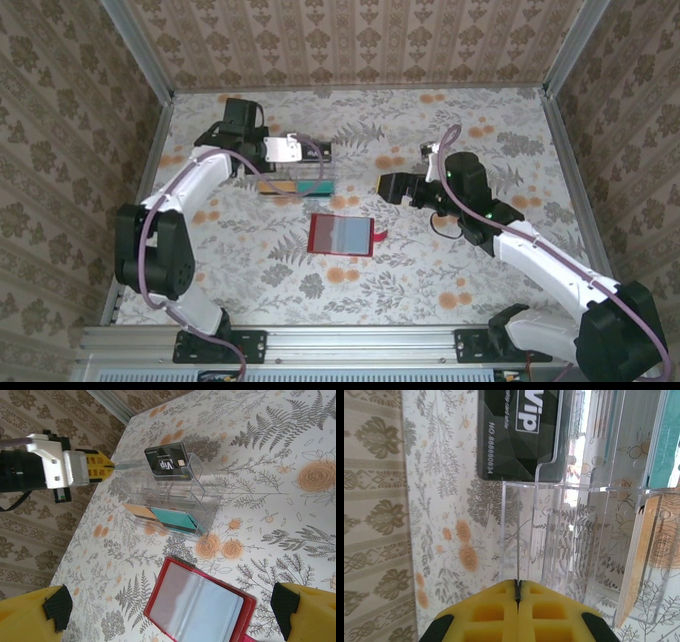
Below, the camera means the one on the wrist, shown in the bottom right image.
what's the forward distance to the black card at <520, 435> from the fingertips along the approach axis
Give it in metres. 0.052
